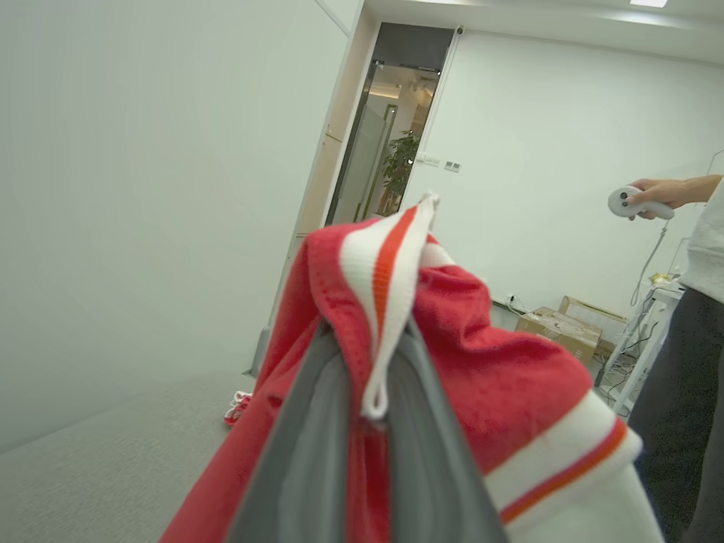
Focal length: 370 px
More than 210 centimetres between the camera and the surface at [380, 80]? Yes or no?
yes
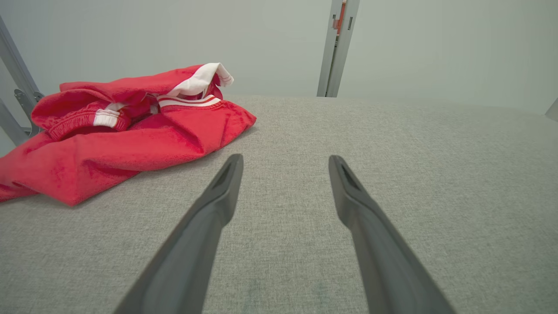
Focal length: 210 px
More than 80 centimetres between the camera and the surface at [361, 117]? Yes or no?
no
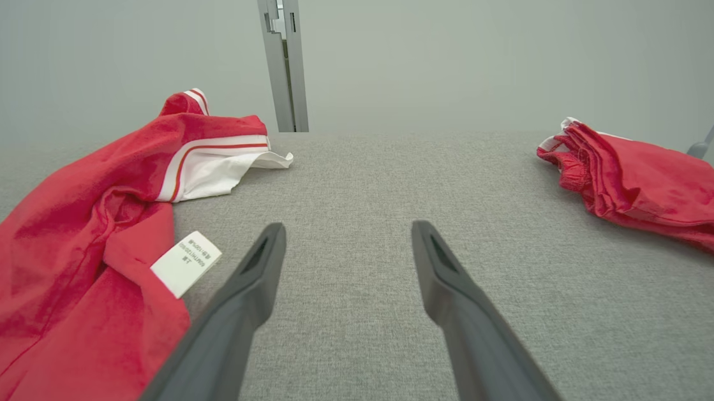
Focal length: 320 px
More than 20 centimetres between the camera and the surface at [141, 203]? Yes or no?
yes
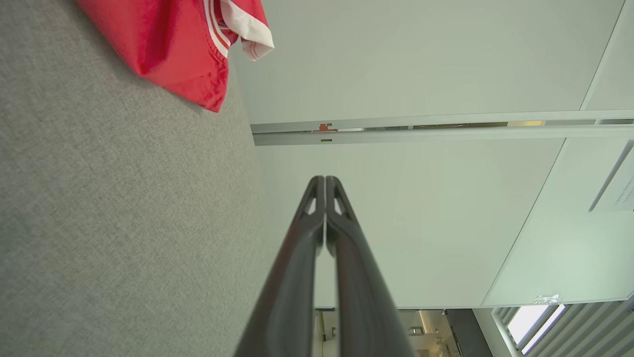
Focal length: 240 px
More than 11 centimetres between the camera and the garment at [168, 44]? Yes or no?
yes
